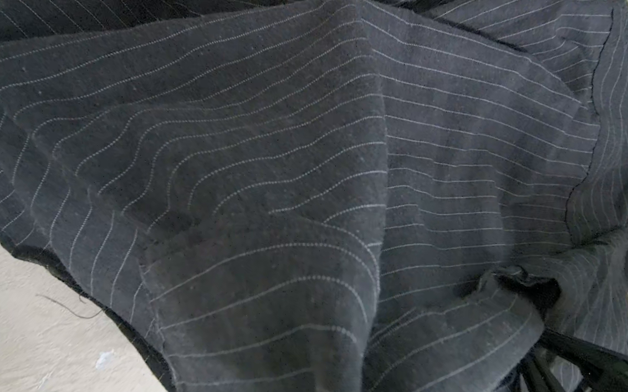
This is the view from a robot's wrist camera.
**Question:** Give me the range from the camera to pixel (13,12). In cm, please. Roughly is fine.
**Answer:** 21

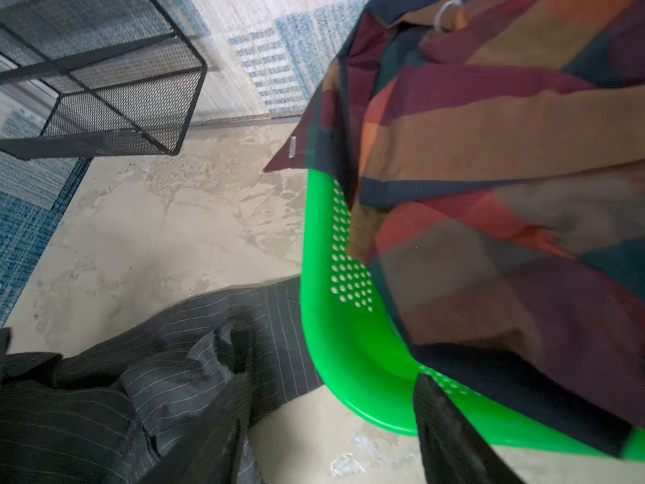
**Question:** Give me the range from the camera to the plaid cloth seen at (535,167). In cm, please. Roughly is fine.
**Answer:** 12

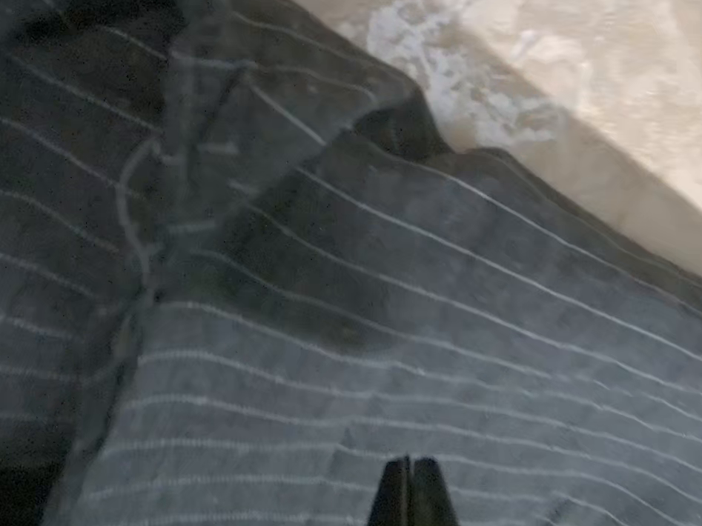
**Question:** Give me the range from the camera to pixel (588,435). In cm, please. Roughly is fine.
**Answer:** 16

